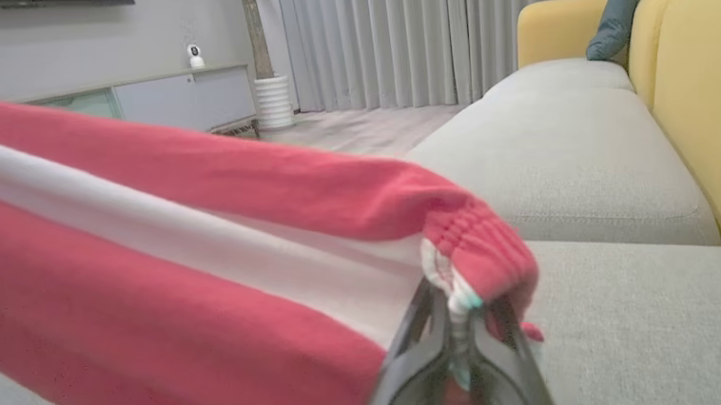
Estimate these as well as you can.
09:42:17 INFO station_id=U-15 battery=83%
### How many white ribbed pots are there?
Just one

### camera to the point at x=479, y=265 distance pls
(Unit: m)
Close to 0.08 meters.

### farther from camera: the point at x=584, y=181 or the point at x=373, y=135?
The point at x=373, y=135, by depth.

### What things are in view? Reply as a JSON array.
["red and white striped fabric", "gripper", "sofa", "dark cushion", "curtains", "low cabinet", "small white device", "white ribbed pot"]

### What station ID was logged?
The logged station ID is U-15.

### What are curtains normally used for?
Blocking light and giving privacy

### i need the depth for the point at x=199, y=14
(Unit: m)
Roughly 3.46 meters from the viewpoint.

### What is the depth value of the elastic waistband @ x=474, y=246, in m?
I'd estimate 0.09 meters.

